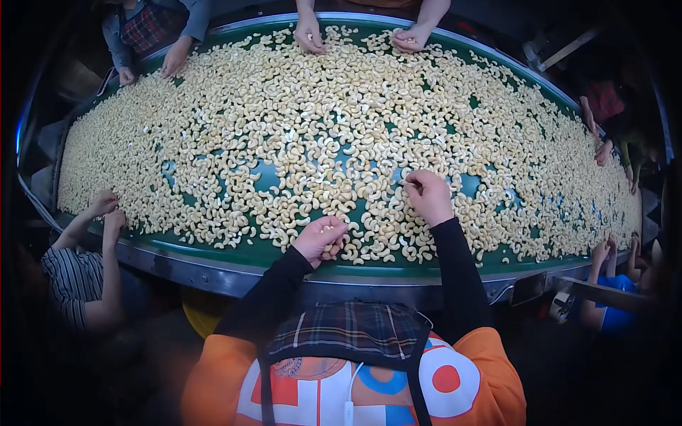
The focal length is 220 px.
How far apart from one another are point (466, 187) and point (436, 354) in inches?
15.28

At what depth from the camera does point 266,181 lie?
435 mm

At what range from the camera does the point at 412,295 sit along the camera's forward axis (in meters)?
0.424

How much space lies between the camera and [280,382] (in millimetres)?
157

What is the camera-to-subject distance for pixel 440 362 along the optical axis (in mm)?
183

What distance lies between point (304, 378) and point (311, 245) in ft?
0.729

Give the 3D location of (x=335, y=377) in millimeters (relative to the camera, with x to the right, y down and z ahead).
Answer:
(-10, 159, 172)

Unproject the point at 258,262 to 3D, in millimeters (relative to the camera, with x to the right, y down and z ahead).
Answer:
(-182, 97, 423)

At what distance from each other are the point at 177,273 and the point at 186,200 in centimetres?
17.9

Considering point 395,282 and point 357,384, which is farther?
point 395,282

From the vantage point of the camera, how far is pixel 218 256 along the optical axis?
0.417 meters

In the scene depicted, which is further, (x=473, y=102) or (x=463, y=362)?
(x=473, y=102)

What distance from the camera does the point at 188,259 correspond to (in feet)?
1.323

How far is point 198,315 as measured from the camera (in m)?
0.802

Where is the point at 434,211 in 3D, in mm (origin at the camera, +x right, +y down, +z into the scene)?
(153, -8, 359)

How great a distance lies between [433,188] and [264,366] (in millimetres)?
362

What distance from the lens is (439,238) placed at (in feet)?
1.201

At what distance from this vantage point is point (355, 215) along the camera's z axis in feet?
1.441

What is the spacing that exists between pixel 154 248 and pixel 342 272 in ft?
1.637

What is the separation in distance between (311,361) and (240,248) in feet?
1.057

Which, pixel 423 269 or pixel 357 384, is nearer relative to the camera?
pixel 357 384
